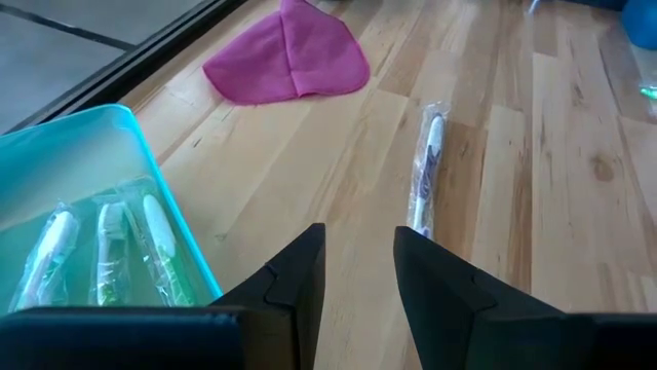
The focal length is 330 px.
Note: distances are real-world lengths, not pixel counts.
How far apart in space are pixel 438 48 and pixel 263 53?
22.9 cm

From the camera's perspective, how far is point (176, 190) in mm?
273

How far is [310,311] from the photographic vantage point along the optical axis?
7.6 centimetres

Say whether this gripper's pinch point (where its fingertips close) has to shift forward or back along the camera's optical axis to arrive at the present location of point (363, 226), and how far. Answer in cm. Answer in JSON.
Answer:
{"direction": "forward", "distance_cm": 15.2}

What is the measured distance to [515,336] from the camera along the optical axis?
0.048 m

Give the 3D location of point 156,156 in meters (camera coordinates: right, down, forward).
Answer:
(-0.156, -0.028, 0.295)

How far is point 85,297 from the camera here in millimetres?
213

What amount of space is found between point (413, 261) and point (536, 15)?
600mm

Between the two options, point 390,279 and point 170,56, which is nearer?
point 390,279

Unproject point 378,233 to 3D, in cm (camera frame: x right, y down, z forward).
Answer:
(3.7, 3.6, 25.8)

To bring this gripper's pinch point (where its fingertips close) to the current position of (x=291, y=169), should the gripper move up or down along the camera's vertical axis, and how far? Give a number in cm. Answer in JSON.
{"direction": "up", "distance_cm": 3.5}

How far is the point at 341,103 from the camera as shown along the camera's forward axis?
35.5cm

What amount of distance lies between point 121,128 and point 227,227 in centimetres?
10.7

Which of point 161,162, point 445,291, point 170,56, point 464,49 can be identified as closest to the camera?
point 445,291

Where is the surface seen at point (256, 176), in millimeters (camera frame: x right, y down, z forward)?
(-64, -10, 287)

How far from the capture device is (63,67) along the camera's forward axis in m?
1.813

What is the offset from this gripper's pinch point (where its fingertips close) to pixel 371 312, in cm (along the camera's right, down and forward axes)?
(1.7, 6.4, 11.0)

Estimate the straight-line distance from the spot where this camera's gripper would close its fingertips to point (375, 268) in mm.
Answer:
138

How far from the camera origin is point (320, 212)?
268 millimetres

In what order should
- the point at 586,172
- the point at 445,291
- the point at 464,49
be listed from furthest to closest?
the point at 464,49
the point at 586,172
the point at 445,291

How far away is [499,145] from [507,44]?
0.214 m

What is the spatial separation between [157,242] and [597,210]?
1.170 ft

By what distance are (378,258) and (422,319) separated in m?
0.164

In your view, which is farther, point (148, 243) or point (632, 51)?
point (632, 51)

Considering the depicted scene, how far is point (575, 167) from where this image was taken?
31.5cm

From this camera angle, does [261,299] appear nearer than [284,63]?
Yes

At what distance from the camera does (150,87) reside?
1.160ft
